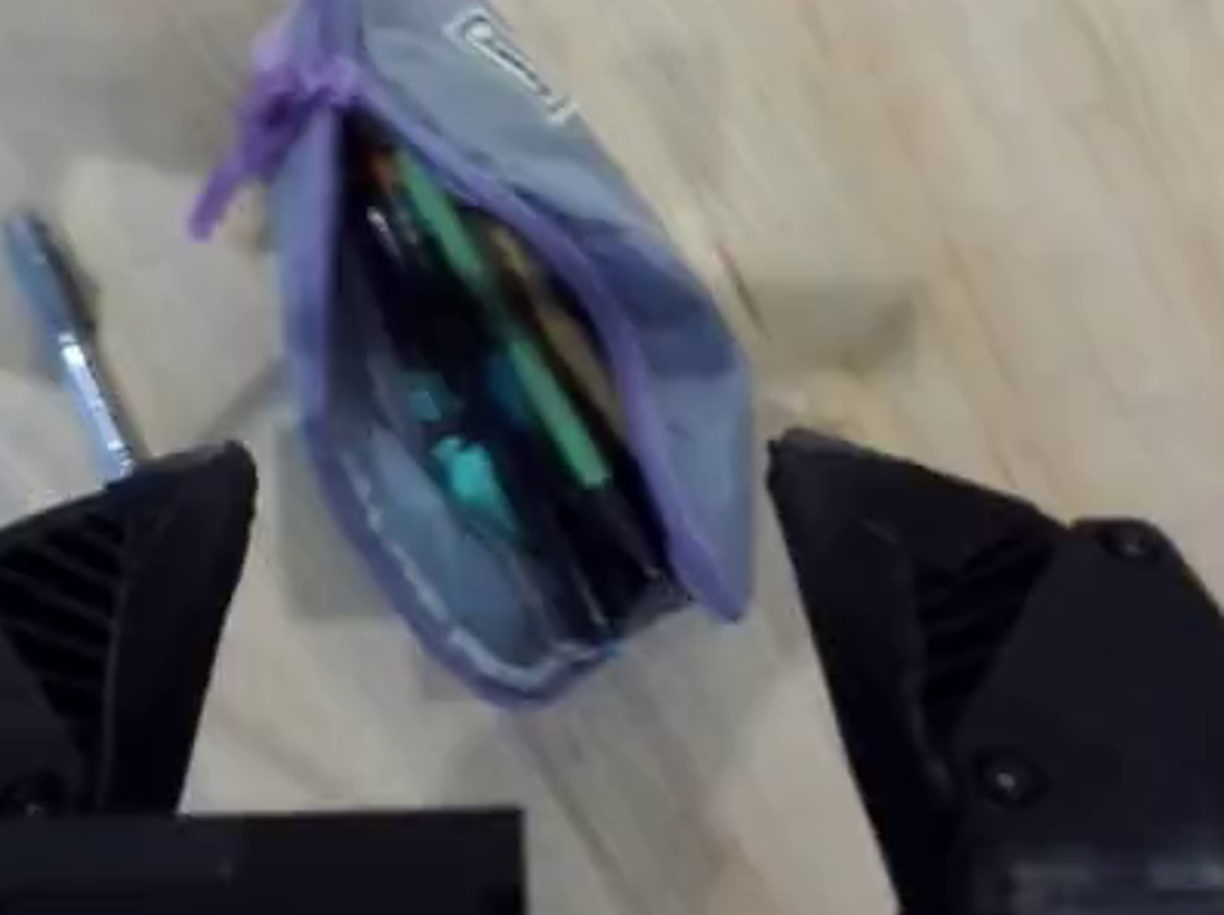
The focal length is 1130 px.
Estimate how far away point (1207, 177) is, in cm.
36.6
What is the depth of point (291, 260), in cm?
26.8
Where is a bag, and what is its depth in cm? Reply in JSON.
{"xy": [390, 60], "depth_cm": 27.6}
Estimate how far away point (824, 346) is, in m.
0.369
